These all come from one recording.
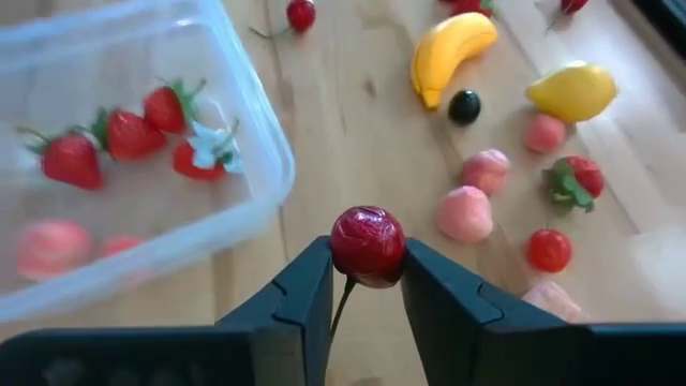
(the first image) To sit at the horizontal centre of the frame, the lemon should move left.
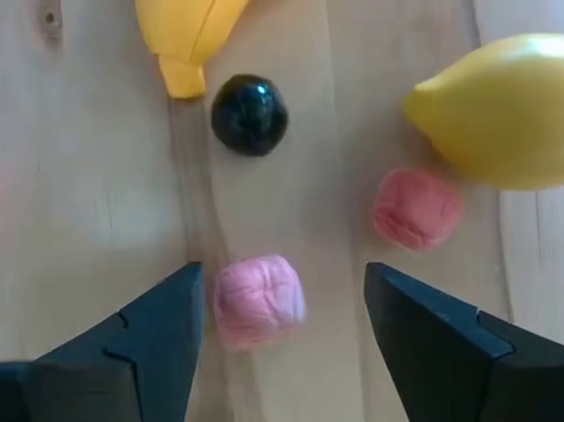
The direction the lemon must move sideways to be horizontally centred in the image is left.
